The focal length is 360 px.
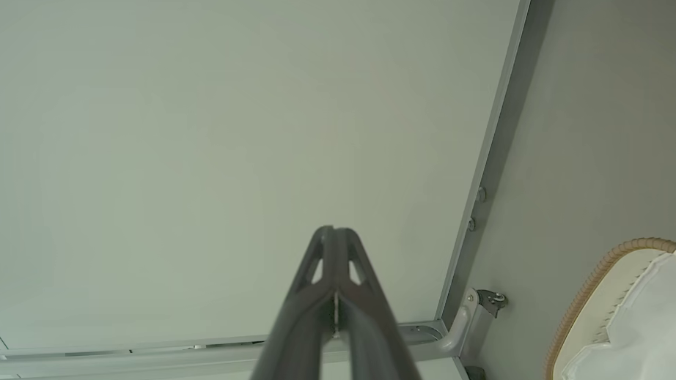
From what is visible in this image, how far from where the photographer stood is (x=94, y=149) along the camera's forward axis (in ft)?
2.18

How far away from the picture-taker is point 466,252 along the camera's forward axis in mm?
1001

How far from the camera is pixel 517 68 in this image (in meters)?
0.78

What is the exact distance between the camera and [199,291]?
867mm

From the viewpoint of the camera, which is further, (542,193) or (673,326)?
(542,193)

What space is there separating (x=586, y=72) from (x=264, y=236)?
2.232ft

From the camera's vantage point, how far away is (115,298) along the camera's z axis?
84.4 centimetres

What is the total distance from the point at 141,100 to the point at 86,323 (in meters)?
0.63

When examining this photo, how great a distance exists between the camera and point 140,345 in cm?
93.3

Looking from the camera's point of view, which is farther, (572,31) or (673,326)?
(572,31)

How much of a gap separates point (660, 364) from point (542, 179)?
1.207 ft

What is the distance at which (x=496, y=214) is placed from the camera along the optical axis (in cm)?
86.5

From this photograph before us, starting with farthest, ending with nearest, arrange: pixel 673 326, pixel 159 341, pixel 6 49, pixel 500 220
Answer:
pixel 159 341 > pixel 500 220 > pixel 6 49 > pixel 673 326

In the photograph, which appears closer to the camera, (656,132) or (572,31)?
(656,132)

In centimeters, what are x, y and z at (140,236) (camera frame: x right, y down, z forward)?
(-43.4, 10.3, 76.7)

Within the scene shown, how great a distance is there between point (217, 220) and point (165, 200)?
0.11m

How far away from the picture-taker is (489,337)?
35.34 inches

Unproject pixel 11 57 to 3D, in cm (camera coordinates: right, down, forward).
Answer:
(-54.6, -22.3, 57.1)

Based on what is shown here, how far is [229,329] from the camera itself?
36.98 inches

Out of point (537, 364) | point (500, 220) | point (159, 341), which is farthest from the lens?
point (159, 341)

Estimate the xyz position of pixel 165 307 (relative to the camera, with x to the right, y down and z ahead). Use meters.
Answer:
(-0.436, 0.299, 0.876)

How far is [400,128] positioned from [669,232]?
0.44 meters

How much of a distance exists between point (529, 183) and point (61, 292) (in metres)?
1.09
